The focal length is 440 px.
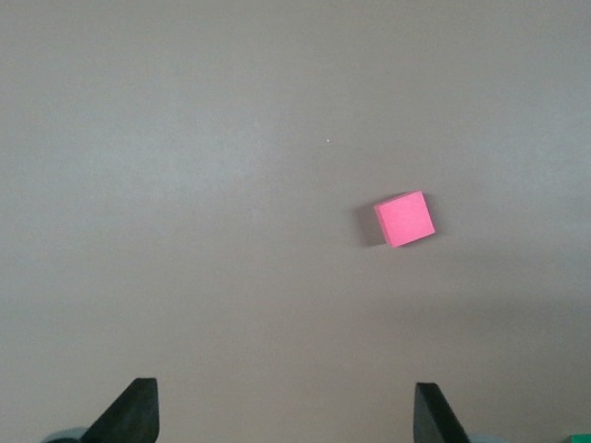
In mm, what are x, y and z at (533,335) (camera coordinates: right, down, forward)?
(352, 169, 621)

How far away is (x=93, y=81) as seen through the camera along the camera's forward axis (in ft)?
2.144

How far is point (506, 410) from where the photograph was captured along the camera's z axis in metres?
0.630

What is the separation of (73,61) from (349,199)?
448 millimetres

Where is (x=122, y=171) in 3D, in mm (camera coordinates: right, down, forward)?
(-255, -73, 657)

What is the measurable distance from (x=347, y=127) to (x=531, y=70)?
26.9 cm

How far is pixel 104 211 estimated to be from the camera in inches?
26.10

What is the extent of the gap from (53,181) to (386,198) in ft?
1.624

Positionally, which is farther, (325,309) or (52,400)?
(52,400)

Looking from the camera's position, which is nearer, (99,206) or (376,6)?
(376,6)

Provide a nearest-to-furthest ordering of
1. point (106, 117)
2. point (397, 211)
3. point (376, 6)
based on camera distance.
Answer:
point (397, 211), point (376, 6), point (106, 117)

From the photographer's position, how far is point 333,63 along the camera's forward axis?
62.4cm

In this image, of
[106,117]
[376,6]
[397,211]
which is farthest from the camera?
[106,117]

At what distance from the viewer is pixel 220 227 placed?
2.132 ft

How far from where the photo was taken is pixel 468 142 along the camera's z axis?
0.614 meters

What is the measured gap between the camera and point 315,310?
0.645 meters

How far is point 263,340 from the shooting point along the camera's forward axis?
65.4cm

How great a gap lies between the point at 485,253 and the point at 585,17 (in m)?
0.351

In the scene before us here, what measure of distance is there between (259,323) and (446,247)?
29.8cm

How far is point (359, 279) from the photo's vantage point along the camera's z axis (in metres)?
0.638

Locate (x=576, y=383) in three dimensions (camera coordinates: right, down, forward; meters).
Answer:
(0.421, 0.243, 0.619)

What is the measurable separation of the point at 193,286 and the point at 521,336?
1.626ft
